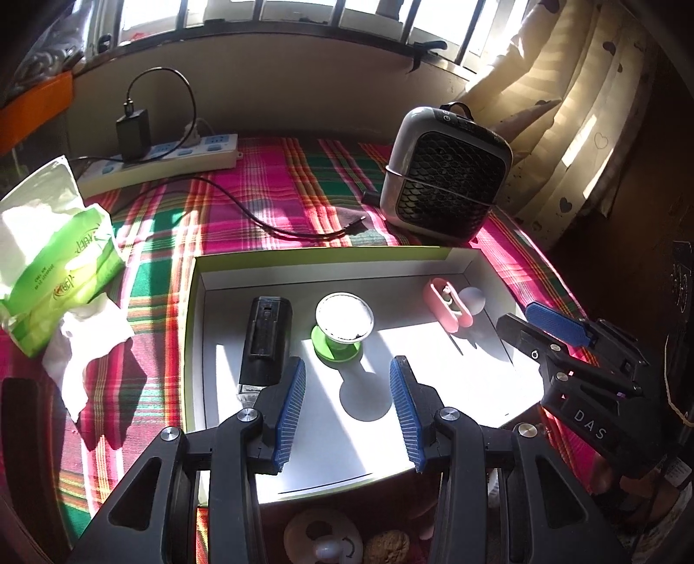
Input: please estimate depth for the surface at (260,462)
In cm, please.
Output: 6.3
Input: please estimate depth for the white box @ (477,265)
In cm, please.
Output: 23.0
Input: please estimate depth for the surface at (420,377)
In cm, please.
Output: 17.3
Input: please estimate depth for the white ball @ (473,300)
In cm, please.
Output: 20.3
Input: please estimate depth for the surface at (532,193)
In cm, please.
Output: 55.1
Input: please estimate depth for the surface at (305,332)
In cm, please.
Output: 17.6
